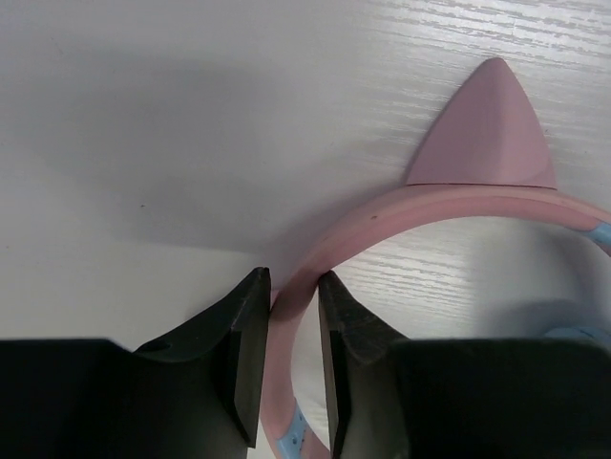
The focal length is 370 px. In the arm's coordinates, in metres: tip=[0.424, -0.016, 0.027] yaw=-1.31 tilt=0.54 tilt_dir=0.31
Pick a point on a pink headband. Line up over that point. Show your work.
Pink headband: pixel (482, 163)
Where the gripper would land: (293, 275)
Gap right in the image ≈ 0.067 m
Gap up in the image ≈ 0.045 m
Image right, in the arm's axes = (cos(yaw), sin(yaw)) = (cos(-1.31), sin(-1.31)) = (0.258, -0.966)
Image up, in the arm's axes = (-sin(yaw), cos(yaw)) = (0.966, 0.258)
Move = gap right · image right + gap up · image up = 0.067 · (0.258, -0.966) + 0.045 · (0.966, 0.258) = (0.061, -0.053) m
Target = tip + move = (0.424, -0.016) + (0.061, -0.053) = (0.485, -0.069) m
Length of the move = √(0.061² + (-0.053)²) = 0.081 m
Lined up to begin with (within 0.02 m)? 0.081 ≥ 0.02, so no
